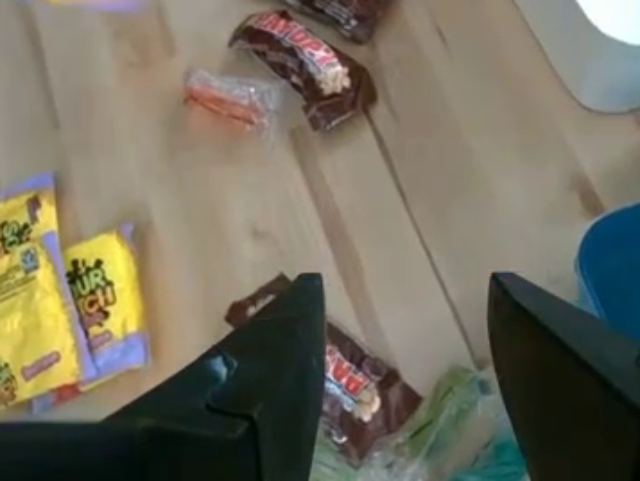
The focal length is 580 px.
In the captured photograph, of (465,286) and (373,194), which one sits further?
(373,194)

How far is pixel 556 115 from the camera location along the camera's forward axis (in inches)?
11.14

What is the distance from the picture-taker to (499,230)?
0.916ft

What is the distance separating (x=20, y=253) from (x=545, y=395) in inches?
12.26

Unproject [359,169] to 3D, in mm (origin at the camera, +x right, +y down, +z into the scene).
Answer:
(21, -38, 306)

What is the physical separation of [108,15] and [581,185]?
30.7cm

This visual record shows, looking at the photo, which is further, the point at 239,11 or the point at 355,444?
the point at 239,11

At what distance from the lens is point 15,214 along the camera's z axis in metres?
0.348

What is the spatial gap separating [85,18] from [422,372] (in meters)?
0.306

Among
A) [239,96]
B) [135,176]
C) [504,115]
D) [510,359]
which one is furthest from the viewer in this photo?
[135,176]

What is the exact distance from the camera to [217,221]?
322mm

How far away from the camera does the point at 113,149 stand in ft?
1.154

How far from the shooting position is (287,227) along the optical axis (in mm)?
310

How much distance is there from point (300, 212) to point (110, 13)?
193 mm

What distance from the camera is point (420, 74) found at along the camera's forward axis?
309 mm

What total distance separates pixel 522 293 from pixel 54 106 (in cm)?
35.3

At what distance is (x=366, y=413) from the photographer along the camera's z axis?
267 mm

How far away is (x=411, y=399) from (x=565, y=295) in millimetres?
86

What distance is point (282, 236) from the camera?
0.310 m

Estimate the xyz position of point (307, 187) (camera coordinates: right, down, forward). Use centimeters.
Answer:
(-0.6, -2.9, 31.2)

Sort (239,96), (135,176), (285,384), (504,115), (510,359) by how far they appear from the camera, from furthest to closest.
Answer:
(135,176)
(239,96)
(504,115)
(510,359)
(285,384)

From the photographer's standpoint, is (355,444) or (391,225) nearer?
(355,444)

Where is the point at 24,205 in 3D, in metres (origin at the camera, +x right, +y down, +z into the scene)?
(-0.170, -0.021, 0.349)
